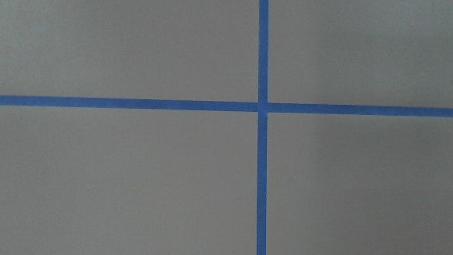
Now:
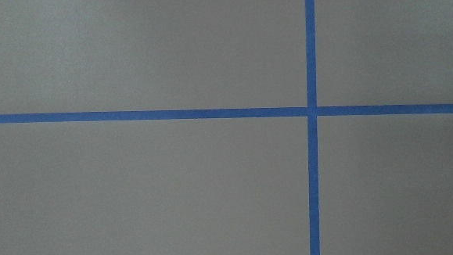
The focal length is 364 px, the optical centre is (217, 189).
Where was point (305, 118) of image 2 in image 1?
[255, 114]
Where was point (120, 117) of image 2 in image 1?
[56, 103]
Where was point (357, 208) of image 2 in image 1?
[304, 208]
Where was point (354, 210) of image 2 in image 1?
[301, 209]
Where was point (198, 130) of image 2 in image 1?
[143, 121]
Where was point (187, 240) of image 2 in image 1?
[128, 239]
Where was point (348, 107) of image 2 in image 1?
[299, 105]
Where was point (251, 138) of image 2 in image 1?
[199, 133]
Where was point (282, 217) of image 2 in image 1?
[229, 216]
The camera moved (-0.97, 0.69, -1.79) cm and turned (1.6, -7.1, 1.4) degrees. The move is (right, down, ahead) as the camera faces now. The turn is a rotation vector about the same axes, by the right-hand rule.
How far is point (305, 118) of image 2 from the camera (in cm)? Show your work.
Match in image 1: (255, 114)
Lens distortion: small
Corrected for the turn = (255, 114) rotated by (-1.6, 7.1, -1.4) degrees = (299, 122)
Disparity in x = 299 − 305 = -6 px, too small to triangulate
Depth ≈ 38.0 cm
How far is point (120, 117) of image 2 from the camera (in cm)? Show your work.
Match in image 1: (56, 103)
Lens distortion: small
Corrected for the turn = (56, 103) rotated by (-1.6, 7.1, -1.4) degrees = (106, 121)
Disparity in x = 106 − 120 = -14 px
Pixels from centre = 106 − 217 = -111 px
Depth = (focal length × move right − pixels from centre × move ahead) / disparity = (364 × (-0.97) − (-111) × (-1.79)) / (-14) = (-353.08 − 198.69) / (-14) = -551.77 / (-14) = 39.4 cm
